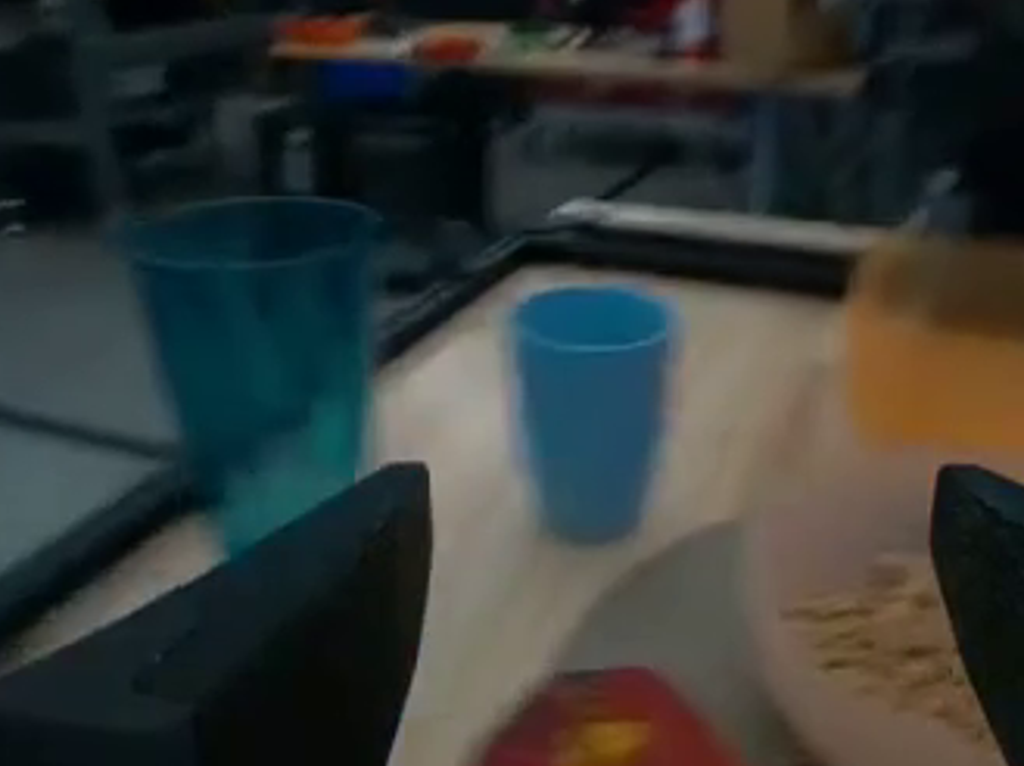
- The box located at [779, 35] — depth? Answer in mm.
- Depth: 2761 mm.
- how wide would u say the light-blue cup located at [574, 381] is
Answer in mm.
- Roughly 64 mm.
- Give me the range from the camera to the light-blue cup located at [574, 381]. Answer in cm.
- Maybe 42 cm.
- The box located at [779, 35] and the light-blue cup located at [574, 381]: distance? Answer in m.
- Estimated: 2.54 m.
